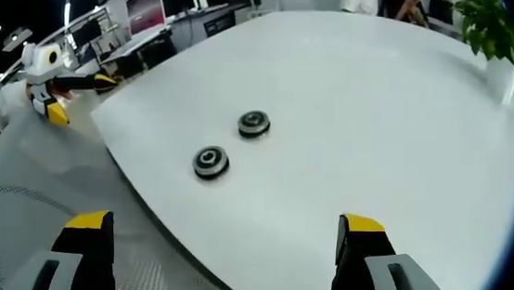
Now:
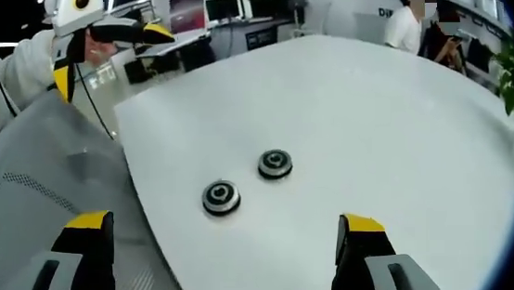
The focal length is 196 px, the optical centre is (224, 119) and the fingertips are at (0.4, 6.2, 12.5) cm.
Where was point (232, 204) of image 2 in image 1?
[222, 166]
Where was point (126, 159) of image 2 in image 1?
[111, 153]
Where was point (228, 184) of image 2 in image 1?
[215, 148]
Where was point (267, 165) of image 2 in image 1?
[246, 125]
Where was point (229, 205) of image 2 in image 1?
[219, 167]
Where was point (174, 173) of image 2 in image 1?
[161, 152]
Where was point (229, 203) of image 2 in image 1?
[218, 165]
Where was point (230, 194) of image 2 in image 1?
[218, 157]
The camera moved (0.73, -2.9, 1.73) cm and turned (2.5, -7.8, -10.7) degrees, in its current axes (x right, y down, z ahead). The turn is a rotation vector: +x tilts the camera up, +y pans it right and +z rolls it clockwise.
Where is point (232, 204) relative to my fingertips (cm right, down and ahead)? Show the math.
Same point in image 1: (222, 166)
Lens distortion: too large to triangulate
Depth ≈ 19.2 cm
Right of the camera ≈ 0.9 cm
Down from the camera ≈ 8.9 cm
Offset = (right, down, depth) - fingertips = (0.9, 8.9, 19.2) - (0.4, 6.2, 12.5) = (0.5, 2.7, 6.7) cm
Is that point where the fingertips would close? no
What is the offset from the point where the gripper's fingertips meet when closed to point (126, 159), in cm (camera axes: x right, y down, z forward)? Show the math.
Same point in image 1: (111, 153)
Lens distortion: too large to triangulate
Depth ≈ 31.9 cm
Right of the camera ≈ -17.6 cm
Down from the camera ≈ 7.2 cm
Offset = (right, down, depth) - fingertips = (-17.6, 7.2, 31.9) - (0.4, 6.2, 12.5) = (-18.0, 1.0, 19.4) cm
Is that point where the fingertips would close? no
